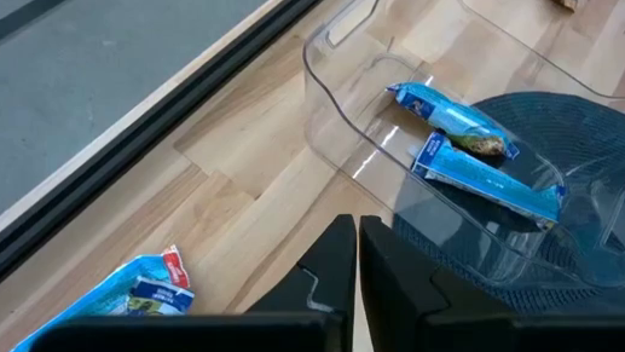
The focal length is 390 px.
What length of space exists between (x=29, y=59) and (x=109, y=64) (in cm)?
25.1

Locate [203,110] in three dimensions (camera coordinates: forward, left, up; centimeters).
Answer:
(35.2, 9.8, 5.9)

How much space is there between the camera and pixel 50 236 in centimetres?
29.5

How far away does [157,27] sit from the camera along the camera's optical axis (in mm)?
1391

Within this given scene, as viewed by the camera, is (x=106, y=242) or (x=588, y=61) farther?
(x=588, y=61)

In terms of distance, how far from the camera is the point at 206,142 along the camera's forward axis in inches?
13.46

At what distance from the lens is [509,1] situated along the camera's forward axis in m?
0.459

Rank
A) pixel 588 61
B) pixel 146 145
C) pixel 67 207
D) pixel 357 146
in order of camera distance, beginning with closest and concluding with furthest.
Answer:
pixel 67 207
pixel 146 145
pixel 357 146
pixel 588 61

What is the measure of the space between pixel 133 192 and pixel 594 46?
0.524m

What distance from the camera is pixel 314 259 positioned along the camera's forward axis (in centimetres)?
7.7

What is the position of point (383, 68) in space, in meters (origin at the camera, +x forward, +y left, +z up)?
(0.396, -0.073, 0.110)

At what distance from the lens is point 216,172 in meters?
0.333

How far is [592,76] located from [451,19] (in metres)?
0.173

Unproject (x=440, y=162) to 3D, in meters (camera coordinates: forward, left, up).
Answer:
(0.335, -0.111, 0.012)

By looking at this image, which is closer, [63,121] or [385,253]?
[385,253]

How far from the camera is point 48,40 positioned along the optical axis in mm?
1321

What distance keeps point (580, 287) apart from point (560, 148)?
0.135m

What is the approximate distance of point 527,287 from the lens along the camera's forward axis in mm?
323

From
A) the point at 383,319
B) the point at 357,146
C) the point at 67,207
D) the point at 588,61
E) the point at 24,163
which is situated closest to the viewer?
the point at 383,319

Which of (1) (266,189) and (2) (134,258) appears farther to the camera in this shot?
(1) (266,189)

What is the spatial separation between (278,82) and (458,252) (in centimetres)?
22.3

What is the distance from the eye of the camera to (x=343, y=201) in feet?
1.106

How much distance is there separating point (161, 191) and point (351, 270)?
27.9 centimetres
